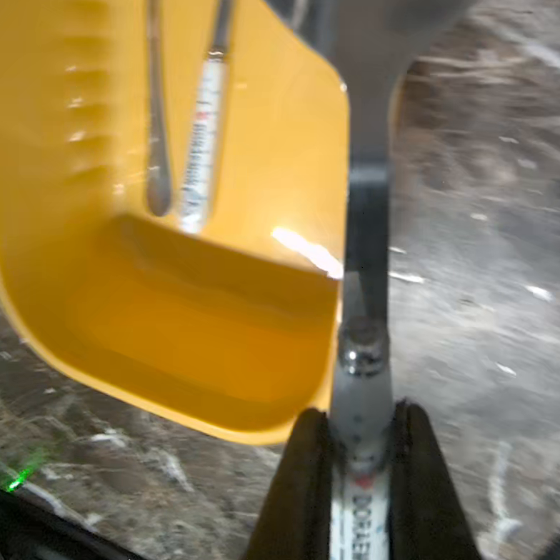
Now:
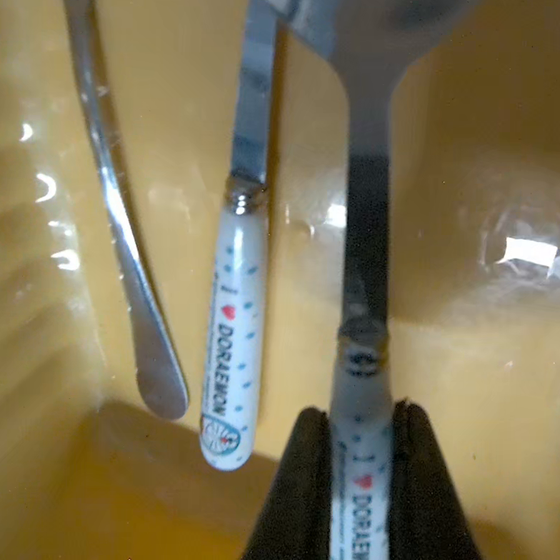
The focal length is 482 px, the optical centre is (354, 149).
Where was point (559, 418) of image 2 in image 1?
hidden
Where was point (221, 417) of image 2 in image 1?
[190, 187]
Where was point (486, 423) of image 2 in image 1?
[327, 192]
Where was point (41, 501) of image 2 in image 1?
[80, 251]
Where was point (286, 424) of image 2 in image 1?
[226, 213]
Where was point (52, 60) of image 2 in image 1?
out of view
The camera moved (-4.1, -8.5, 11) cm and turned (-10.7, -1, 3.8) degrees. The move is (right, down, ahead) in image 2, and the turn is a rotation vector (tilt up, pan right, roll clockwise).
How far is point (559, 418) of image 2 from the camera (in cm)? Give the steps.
In image 1: hidden, so can't triangulate
Estimated depth ~ 10.9 cm
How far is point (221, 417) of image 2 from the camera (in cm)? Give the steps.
In image 1: (190, 187)
Lens distortion: small, but non-square pixels can throw off triangulation
Estimated depth ~ 12.2 cm
